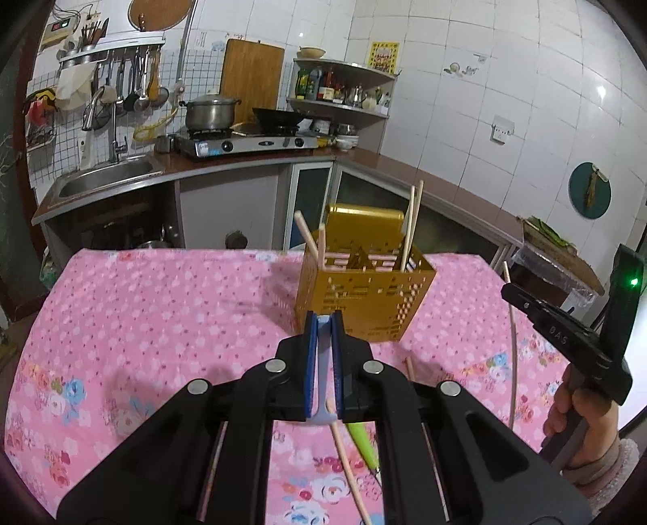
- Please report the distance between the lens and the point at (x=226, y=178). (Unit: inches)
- About 39.9 in
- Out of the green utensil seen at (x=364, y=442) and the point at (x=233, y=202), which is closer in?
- The green utensil seen at (x=364, y=442)
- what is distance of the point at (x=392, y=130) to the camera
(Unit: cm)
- About 164.4 cm
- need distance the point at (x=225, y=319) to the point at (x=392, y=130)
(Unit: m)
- About 1.799 m
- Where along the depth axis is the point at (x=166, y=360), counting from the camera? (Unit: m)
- About 0.243 m
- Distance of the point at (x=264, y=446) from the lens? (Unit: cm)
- About 4.4 cm
